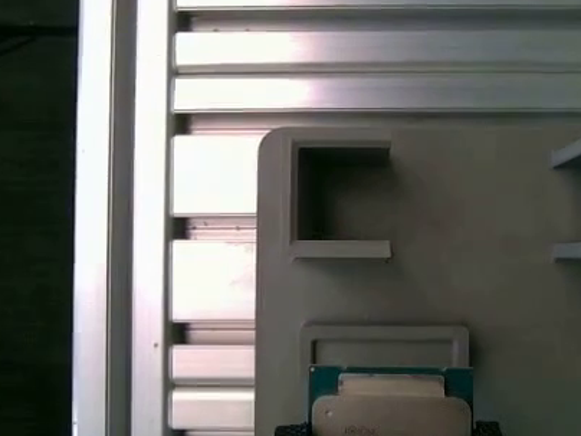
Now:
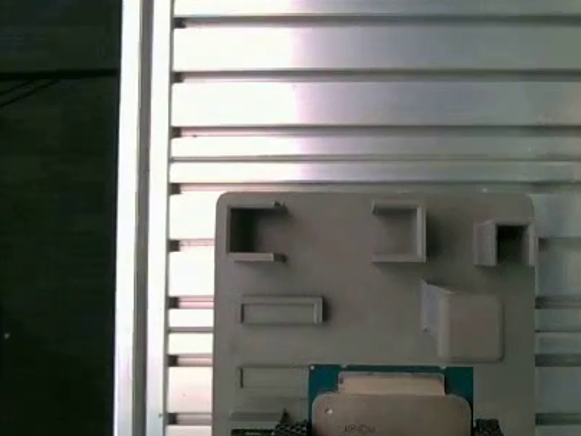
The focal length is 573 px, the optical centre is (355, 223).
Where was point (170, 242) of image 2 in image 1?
[172, 221]
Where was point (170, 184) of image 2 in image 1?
[172, 121]
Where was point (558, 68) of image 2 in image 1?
out of view
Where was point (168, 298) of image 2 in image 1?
[170, 326]
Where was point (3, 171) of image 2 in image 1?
out of view
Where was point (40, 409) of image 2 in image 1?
[20, 427]
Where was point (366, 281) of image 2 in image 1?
[541, 294]
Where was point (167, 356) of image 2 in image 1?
[168, 432]
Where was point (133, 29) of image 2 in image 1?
out of view
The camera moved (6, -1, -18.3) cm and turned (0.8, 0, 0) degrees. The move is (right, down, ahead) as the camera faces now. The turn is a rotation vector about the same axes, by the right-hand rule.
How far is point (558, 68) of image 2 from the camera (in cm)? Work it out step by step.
Match in image 1: out of view, so can't triangulate
Depth by eye ≈ 40.1 cm
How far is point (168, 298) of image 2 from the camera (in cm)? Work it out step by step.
Match in image 1: (170, 326)
Lens distortion: small
With the camera's turn undone = (170, 326) rotated by (-0.8, 0, 0) degrees = (170, 334)
Parallax in y = 334 - 298 = 36 px
Pixels from centre = 334 - 223 = 111 px
Depth = (focal length × move down - pixels from centre × move ahead) / parallax = (573 × (-1) - 111 × (-18.3)) / 36 = (-573 - (-2031.3)) / 36 = 1458.3 / 36 = 40.5 cm
